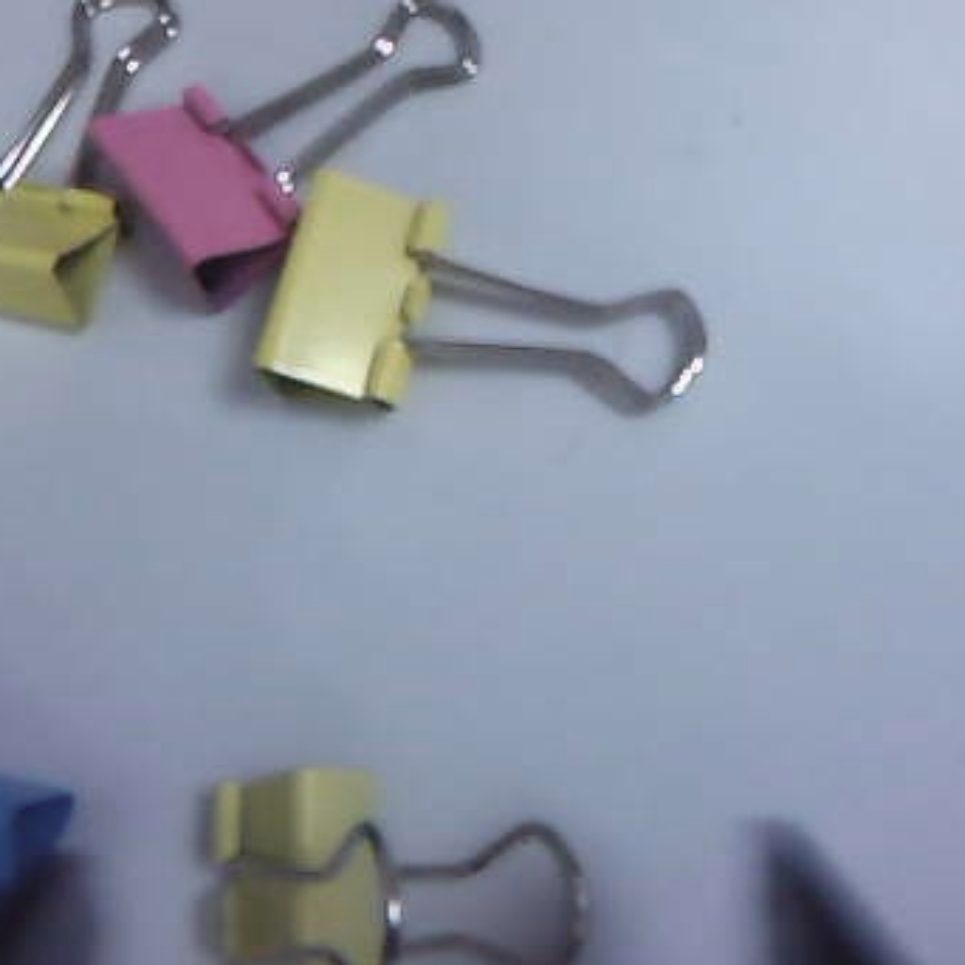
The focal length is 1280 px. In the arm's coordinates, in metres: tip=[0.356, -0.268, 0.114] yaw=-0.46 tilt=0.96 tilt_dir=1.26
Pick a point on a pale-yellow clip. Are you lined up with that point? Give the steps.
Pale-yellow clip: pixel (300, 924)
Where the gripper would land if it went straight down: (518, 897)
Gap right in the image ≈ -0.021 m
Gap up in the image ≈ -0.003 m
Image right, in the arm's axes = (cos(yaw), sin(yaw)) = (cos(-0.46), sin(-0.46)) = (0.896, -0.444)
Image up, in the arm's axes = (-sin(yaw), cos(yaw)) = (0.444, 0.896)
Move = gap right × image right + gap up × image up = -0.021 × (0.896, -0.444) + (-0.003) × (0.444, 0.896) = (-0.020, 0.007) m
New position = tip + move = (0.356, -0.268) + (-0.020, 0.007) = (0.336, -0.261) m
Distance to move = √((-0.020)² + 0.007²) = 0.021 m
Lined up (within 0.02 m)? 0.021 ≥ 0.02, so no
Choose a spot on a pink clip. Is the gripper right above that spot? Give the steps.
Pink clip: pixel (190, 190)
Where the gripper would land if it went straight down: (518, 897)
Gap right in the image ≈ -0.038 m
Gap up in the image ≈ 0.075 m
Image right, in the arm's axes = (cos(yaw), sin(yaw)) = (cos(-0.46), sin(-0.46)) = (0.896, -0.444)
Image up, in the arm's axes = (-sin(yaw), cos(yaw)) = (0.444, 0.896)
Move = gap right × image right + gap up × image up = -0.038 × (0.896, -0.444) + 0.075 × (0.444, 0.896) = (-0.001, 0.084) m
New position = tip + move = (0.356, -0.268) + (-0.001, 0.084) = (0.355, -0.184) m
Distance to move = √((-0.001)² + 0.084²) = 0.084 m
Lined up (within 0.02 m)? 0.084 ≥ 0.02, so no
